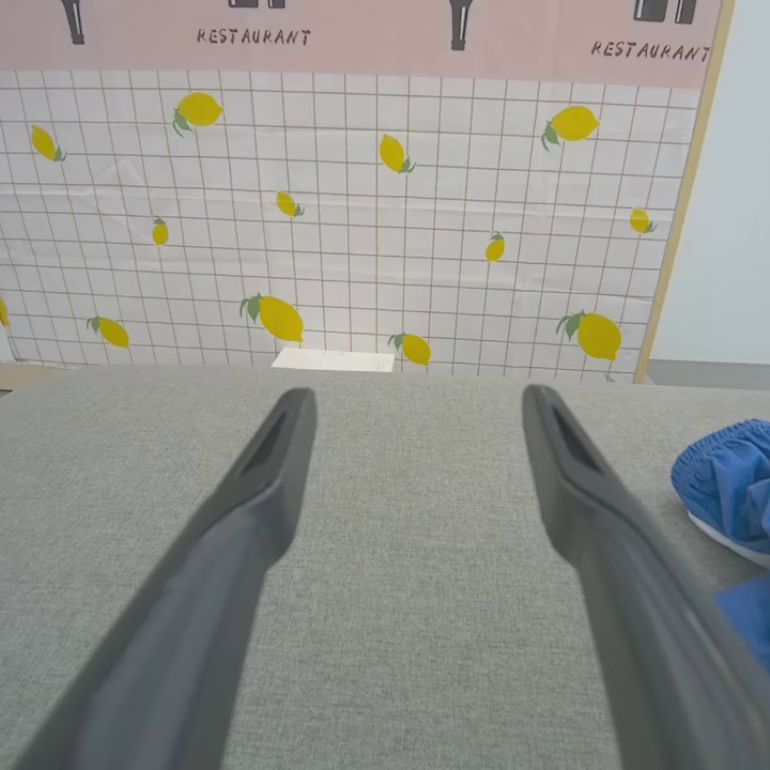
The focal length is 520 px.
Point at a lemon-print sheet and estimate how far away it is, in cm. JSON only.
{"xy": [225, 217], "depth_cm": 88.8}
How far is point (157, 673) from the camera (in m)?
0.056
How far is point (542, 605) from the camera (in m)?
0.238
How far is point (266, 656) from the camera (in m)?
0.216
